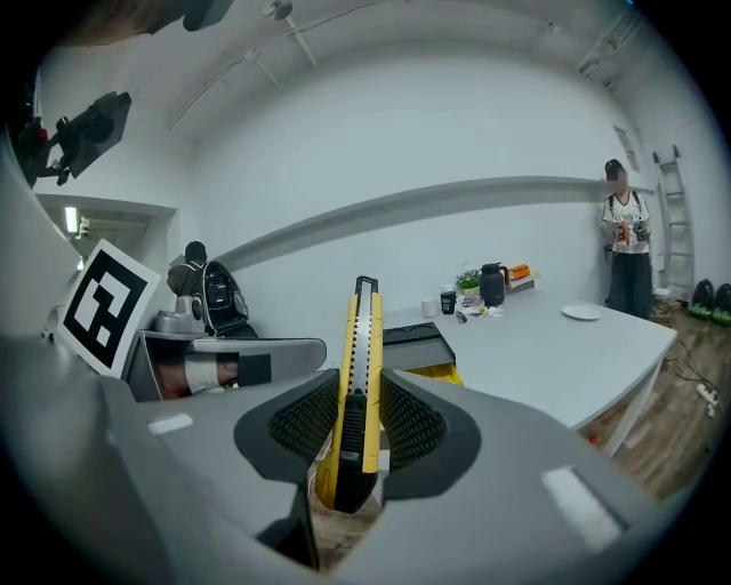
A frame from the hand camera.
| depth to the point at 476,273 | 40.0in |
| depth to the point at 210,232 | 54.9in |
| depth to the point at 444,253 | 43.7in |
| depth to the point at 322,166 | 42.1in |
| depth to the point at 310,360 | 5.2in |
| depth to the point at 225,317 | 38.2in |
